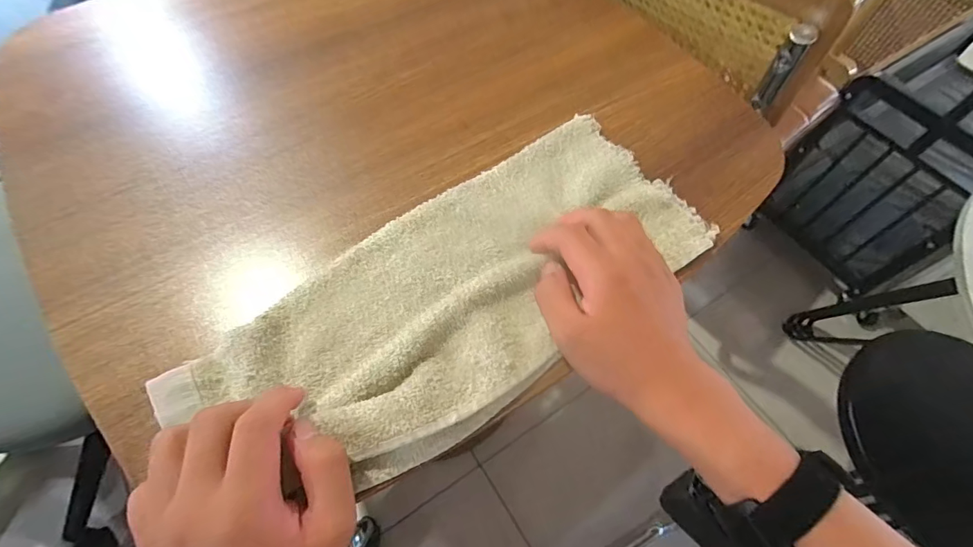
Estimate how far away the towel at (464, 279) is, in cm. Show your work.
Opposite edges: (157, 422), (602, 128)
True span ≈ 36.6 cm
Span in pixels = sqrt((602 - 157)^2 + (422 - 128)^2) = 533 px
Focal length ≈ 450 px
Distance = focal length * true span / span in pixels = 450 * 36.6 / 533 = 30.9 cm
